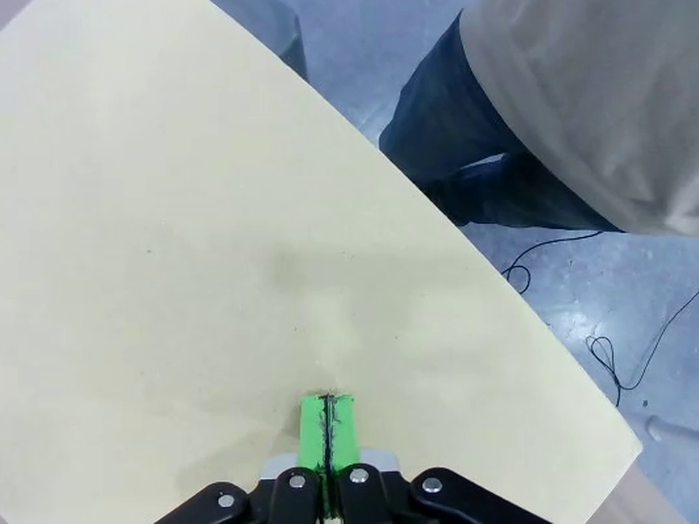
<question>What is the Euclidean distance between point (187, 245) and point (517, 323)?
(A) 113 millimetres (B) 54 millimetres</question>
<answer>(A)</answer>
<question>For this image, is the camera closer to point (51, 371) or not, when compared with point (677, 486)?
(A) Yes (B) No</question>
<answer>(A)</answer>
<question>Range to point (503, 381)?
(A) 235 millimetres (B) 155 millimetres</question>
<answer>(B)</answer>
